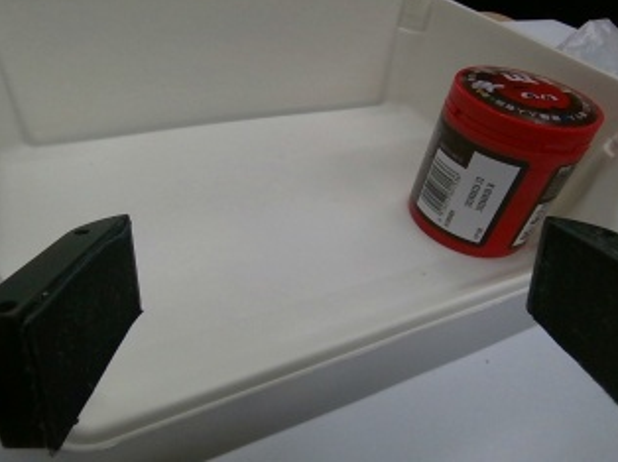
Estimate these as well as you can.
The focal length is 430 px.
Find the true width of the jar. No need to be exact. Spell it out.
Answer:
Two inches.
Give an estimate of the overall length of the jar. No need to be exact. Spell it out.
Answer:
Four inches.
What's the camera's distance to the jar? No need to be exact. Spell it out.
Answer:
Seven inches.
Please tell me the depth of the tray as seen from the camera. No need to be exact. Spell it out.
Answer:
Ten inches.
